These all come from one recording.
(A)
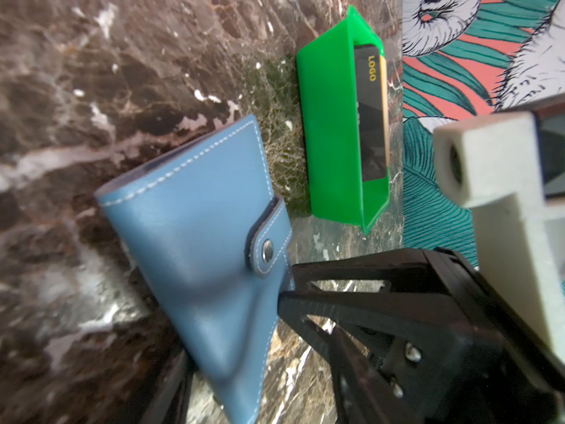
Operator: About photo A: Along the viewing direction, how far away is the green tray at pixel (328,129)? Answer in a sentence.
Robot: The green tray at pixel (328,129) sits 6.3 inches from the camera.
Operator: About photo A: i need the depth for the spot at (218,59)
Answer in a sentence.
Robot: From where the picture was taken, the spot at (218,59) is about 4.2 inches away.
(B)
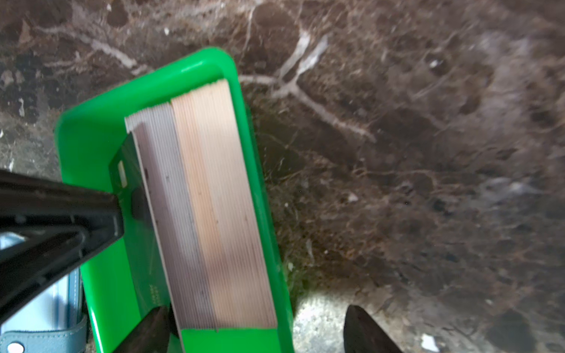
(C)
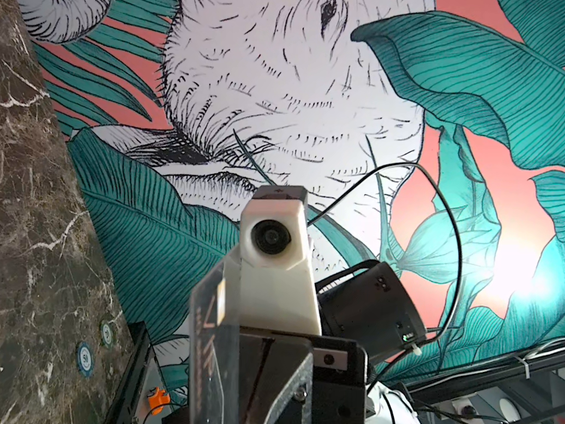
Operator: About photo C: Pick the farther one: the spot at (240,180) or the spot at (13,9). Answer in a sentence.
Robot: Of the two, the spot at (240,180) and the spot at (13,9), the farther is the spot at (240,180).
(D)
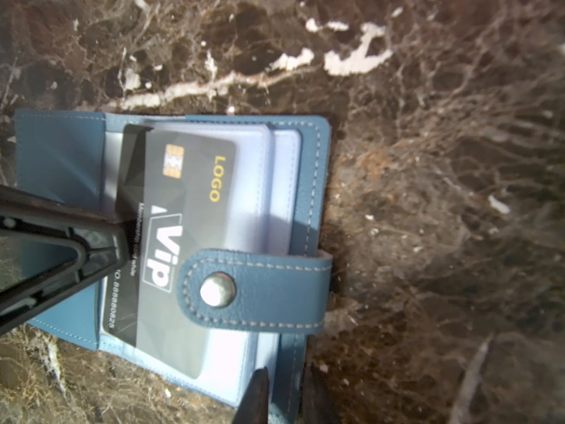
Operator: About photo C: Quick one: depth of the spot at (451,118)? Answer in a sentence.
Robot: Looking through the camera, the spot at (451,118) is about 29.0 inches away.
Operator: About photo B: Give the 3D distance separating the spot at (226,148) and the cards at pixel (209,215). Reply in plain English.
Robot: Straight-line distance, the spot at (226,148) to the cards at pixel (209,215): 1.0 inches.
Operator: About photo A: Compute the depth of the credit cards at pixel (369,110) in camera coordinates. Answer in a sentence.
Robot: The credit cards at pixel (369,110) are at a depth of 7.0 inches.
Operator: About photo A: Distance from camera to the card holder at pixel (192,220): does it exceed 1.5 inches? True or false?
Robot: true
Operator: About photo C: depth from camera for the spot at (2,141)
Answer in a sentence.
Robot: The spot at (2,141) is at a depth of 14.0 inches.
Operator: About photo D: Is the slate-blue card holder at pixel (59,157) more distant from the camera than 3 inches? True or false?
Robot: true
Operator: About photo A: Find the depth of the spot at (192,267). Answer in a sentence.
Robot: The distance between the lens and the spot at (192,267) is 2.9 inches.
